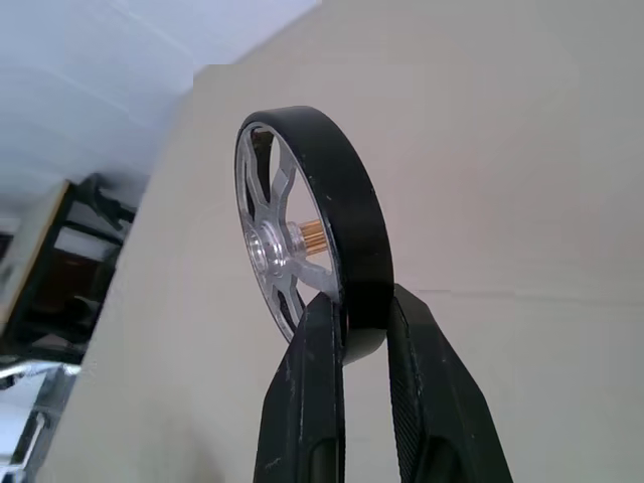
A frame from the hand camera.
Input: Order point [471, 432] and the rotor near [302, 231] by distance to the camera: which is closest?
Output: Point [471, 432]
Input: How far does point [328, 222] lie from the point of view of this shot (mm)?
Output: 83mm
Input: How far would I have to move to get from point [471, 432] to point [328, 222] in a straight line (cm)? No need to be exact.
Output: 5cm
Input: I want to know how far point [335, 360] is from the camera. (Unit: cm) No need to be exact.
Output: 7cm
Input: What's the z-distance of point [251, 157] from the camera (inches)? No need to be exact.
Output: 5in
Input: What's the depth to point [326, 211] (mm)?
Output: 83mm
